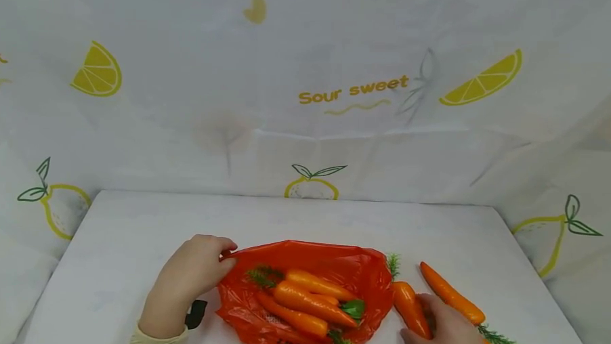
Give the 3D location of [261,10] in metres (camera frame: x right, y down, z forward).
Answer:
(-0.058, -0.233, 0.411)

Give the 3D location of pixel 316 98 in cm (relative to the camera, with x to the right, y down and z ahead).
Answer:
(1.6, -13.3, 52.2)

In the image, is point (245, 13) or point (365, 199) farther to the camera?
point (365, 199)

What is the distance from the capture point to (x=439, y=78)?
536mm

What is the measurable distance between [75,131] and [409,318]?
0.720m

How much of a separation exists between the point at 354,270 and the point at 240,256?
253 mm

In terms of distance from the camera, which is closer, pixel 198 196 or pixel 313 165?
pixel 313 165

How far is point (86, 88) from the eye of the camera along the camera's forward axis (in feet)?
1.591

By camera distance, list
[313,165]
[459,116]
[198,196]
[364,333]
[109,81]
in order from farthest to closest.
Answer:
[198,196], [313,165], [459,116], [364,333], [109,81]

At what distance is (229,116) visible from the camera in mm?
559

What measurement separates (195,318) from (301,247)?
215 mm

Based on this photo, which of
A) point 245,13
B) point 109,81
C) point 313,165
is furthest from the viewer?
point 313,165

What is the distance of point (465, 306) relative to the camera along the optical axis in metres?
0.608

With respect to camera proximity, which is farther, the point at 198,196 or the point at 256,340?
the point at 198,196

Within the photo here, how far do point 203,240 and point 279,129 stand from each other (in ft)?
0.841

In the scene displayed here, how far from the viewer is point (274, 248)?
55.8 centimetres

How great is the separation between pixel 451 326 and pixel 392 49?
465mm

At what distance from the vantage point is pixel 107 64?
17.40 inches

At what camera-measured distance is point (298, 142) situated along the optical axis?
61.6cm

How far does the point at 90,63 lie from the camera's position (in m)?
0.439

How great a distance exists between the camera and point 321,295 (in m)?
0.575

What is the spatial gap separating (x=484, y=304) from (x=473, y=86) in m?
0.471

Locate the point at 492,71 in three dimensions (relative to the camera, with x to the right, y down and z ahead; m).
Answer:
(0.294, -0.177, 0.544)
